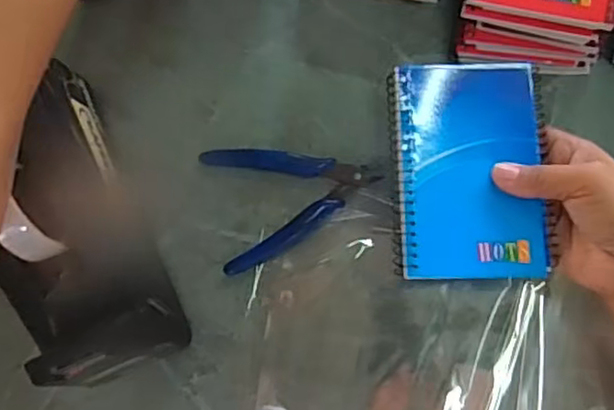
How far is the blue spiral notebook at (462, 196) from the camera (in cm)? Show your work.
Edges: (469, 64), (469, 280)
Actual size parallel to the image plane ≈ 12.7 cm
Size in pixels = 280 - 64 = 216 px
Focal length ≈ 630 px
Depth = focal length · actual size / size in pixels = 630 · 12.7 / 216 = 37.0 cm
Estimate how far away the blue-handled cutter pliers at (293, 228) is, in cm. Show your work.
Edges: (204, 165), (381, 165)
Actual size parallel to the image plane ≈ 12.2 cm
Size in pixels = 381 - 204 = 177 px
Depth = focal length · actual size / size in pixels = 630 · 12.2 / 177 = 43.4 cm
